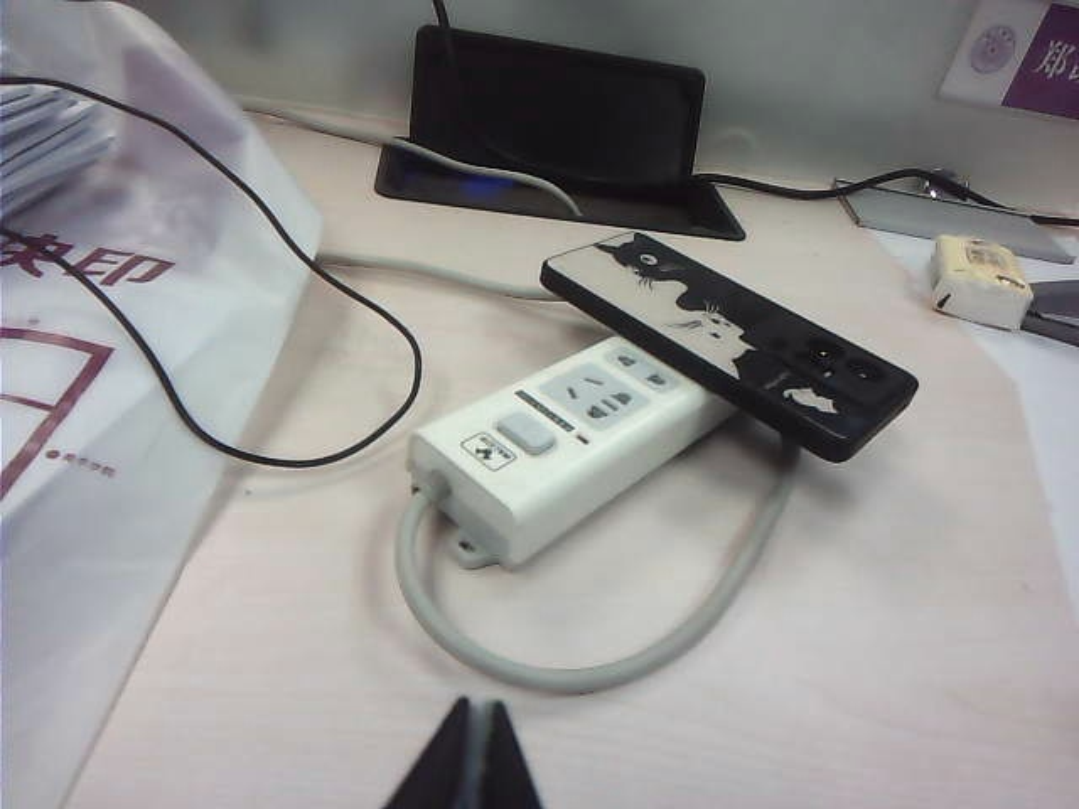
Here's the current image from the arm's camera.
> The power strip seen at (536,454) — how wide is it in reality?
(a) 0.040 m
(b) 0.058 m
(b) 0.058 m
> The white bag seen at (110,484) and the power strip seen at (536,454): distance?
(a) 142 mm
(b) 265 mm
(a) 142 mm
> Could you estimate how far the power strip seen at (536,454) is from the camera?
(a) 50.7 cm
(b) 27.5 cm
(b) 27.5 cm
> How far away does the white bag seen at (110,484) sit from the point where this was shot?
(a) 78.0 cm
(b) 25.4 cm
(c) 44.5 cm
(b) 25.4 cm
